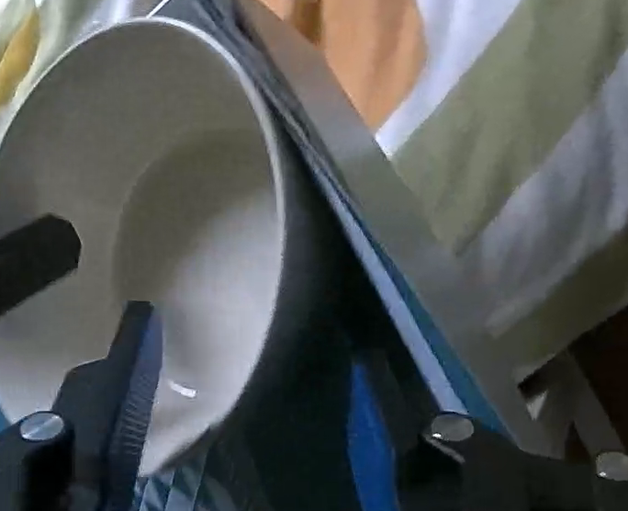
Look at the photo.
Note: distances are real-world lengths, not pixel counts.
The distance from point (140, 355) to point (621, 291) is 385 mm.
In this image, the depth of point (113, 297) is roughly 184 mm.
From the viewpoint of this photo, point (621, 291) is 380 mm away.
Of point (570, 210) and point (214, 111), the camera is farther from point (570, 210).
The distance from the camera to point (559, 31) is 302 mm.
